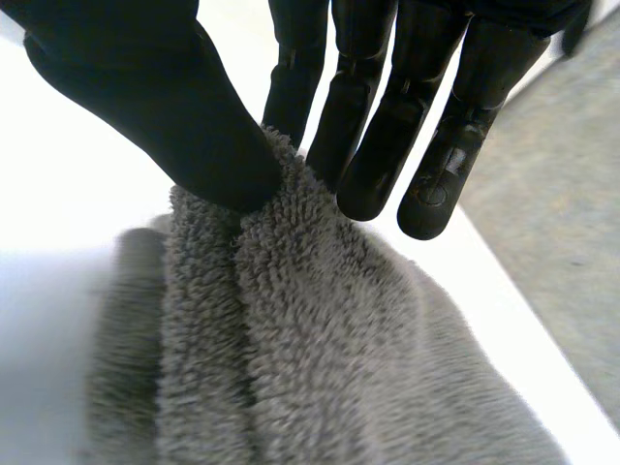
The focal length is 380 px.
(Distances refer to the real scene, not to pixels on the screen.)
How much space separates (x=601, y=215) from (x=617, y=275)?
4.04 inches

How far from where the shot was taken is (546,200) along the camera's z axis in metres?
0.694

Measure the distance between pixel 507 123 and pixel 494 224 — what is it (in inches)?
8.91

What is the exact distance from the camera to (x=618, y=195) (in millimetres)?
612

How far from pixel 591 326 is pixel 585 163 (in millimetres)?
283

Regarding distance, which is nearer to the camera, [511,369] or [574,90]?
[511,369]

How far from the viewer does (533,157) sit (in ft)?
2.419

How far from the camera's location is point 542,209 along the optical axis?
27.27 inches

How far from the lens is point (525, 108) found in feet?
2.565

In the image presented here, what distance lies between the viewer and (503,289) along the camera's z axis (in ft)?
2.037

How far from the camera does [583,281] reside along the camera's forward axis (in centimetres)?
61.2

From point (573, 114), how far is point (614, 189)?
0.172m

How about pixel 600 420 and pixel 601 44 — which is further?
pixel 601 44

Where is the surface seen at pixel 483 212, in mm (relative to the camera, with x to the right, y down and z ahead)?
(363, -34, 779)

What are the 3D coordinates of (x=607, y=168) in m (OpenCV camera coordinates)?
(0.507, -0.103, 0.636)

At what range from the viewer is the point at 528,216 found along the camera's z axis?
0.710 metres

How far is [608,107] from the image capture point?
664 millimetres

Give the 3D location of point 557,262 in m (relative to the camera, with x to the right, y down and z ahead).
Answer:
(0.430, 0.056, 0.648)

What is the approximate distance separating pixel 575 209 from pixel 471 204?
19.2cm

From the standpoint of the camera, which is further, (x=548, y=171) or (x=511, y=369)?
(x=548, y=171)

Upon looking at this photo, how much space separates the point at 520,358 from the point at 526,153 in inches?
17.89
